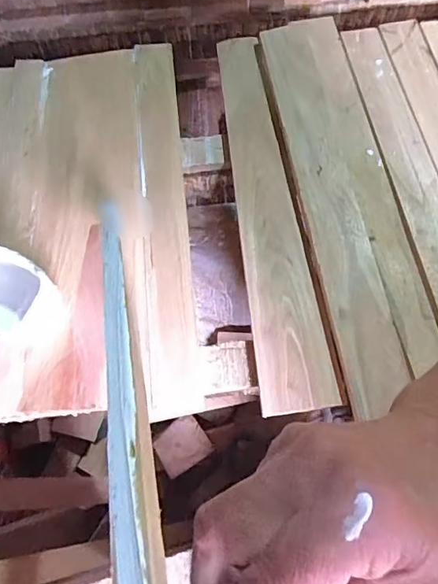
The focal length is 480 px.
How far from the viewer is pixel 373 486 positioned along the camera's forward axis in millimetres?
160

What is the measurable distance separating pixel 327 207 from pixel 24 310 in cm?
42.0

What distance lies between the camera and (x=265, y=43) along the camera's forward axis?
746 millimetres

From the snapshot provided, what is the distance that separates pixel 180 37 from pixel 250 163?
0.305 m

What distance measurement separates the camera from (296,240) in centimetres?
65.4

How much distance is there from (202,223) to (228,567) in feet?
3.173

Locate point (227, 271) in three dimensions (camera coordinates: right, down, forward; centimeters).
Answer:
(1.9, -4.5, 108.4)

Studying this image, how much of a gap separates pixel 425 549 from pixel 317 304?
1.576 ft

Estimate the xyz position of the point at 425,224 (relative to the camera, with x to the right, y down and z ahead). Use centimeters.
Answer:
(28.8, -9.4, 66.8)

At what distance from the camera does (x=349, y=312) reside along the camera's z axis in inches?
23.29

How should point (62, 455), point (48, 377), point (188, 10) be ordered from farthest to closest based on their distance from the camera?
point (62, 455), point (188, 10), point (48, 377)

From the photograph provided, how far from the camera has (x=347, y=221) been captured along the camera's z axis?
0.647 m

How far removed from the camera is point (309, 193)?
649 mm

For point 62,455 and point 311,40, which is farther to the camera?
point 62,455

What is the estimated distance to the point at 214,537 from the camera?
0.586 ft

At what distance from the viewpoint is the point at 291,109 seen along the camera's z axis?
2.312 ft

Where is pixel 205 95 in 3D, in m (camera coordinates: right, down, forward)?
(-0.037, -0.529, 1.291)

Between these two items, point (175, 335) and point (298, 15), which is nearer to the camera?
point (175, 335)

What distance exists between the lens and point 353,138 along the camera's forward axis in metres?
0.698

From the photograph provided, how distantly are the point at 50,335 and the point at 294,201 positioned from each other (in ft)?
1.201

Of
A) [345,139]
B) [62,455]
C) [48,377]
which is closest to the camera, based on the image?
[48,377]

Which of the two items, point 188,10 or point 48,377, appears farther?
point 188,10

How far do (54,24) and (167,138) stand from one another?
31.3 cm
